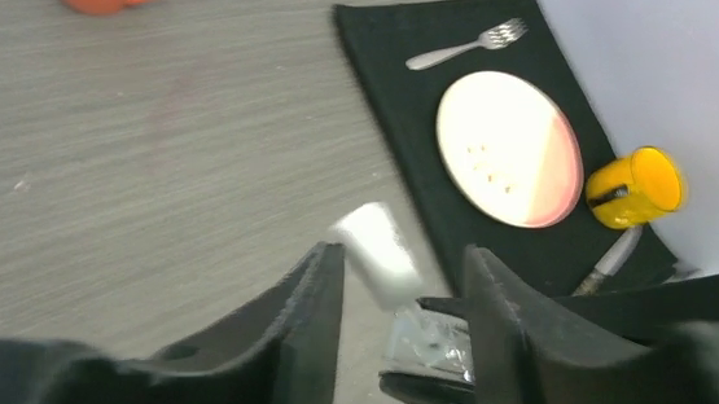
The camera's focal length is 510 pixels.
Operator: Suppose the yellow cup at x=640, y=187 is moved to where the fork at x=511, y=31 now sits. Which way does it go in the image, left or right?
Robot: Left.
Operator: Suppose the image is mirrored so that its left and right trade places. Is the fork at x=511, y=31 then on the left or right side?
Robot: Left.
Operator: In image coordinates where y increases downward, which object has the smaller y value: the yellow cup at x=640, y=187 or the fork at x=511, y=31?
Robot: The fork.
